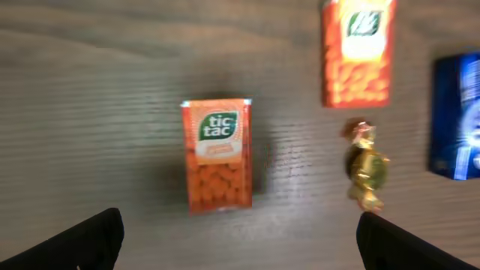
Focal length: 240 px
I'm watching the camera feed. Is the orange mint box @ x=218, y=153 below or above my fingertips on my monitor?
In the image, the orange mint box @ x=218, y=153 is above the fingertips.
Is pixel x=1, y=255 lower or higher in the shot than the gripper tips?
Pixel x=1, y=255 is lower in the shot.
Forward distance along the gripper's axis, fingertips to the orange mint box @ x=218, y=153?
About 1.8 inches along the axis.
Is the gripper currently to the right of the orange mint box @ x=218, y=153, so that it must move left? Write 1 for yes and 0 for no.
1
